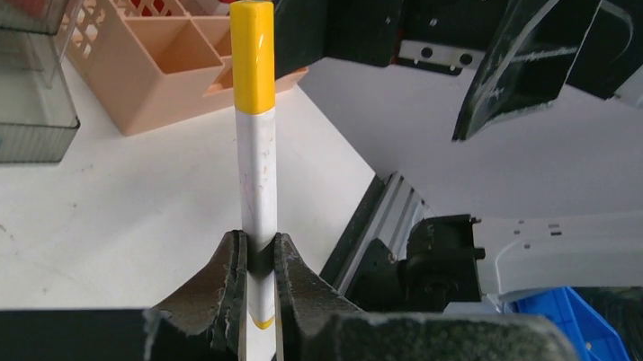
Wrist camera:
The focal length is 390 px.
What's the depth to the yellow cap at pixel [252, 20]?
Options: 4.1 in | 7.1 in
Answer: 4.1 in
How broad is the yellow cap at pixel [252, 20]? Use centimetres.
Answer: 1.2 cm
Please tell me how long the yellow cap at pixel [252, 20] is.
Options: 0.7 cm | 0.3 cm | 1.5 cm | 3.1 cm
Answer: 3.1 cm
